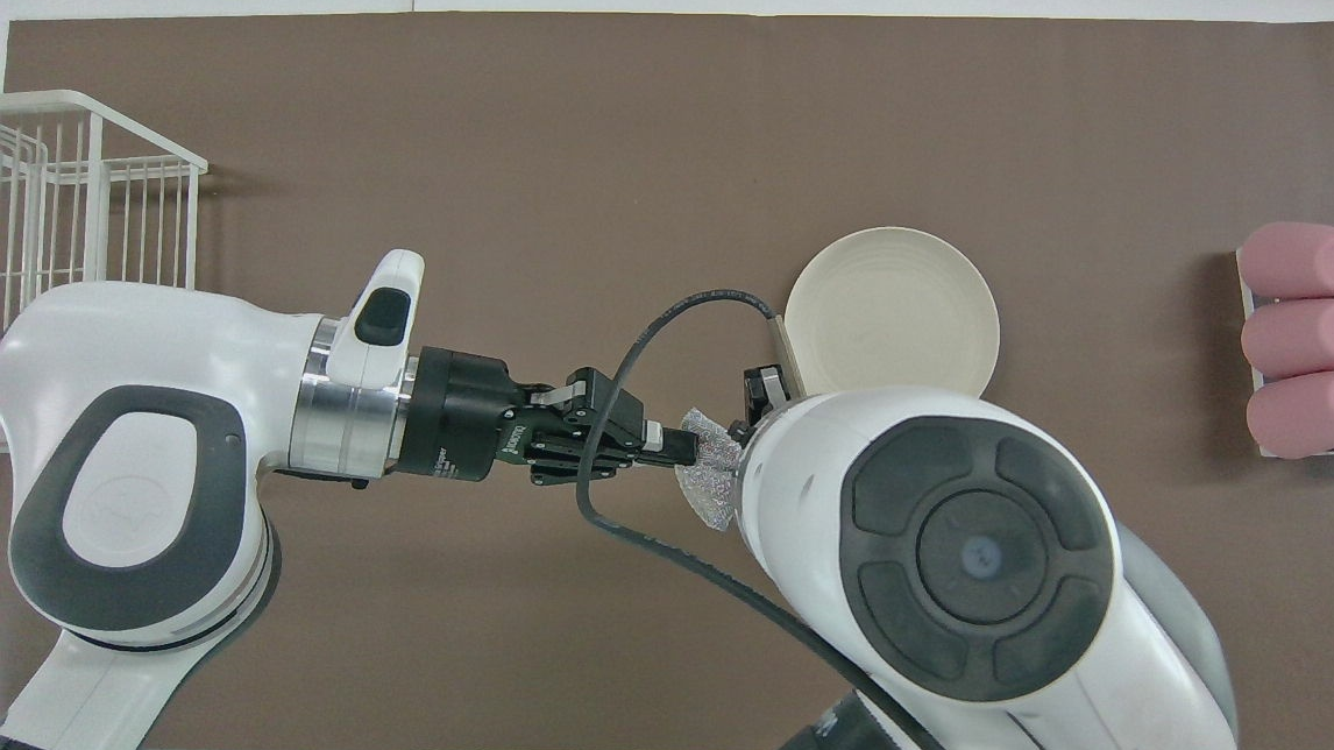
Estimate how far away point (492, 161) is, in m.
0.883
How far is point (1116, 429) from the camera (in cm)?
84.6
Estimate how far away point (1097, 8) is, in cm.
90.1
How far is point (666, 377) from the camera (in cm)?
85.2
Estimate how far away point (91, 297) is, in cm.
38.6
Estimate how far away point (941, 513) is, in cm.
19.6
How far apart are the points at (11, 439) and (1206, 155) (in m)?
1.025
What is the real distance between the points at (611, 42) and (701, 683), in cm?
69.7
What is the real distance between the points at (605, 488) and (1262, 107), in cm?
83.4
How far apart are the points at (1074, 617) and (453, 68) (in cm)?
89.2
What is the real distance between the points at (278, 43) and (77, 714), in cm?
74.6
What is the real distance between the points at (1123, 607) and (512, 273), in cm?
77.2
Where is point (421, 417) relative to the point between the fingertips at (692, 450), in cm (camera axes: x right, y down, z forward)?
-14.1, -2.9, -9.1
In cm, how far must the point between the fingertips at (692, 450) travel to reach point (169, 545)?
28.0
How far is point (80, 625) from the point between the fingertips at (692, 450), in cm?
31.4
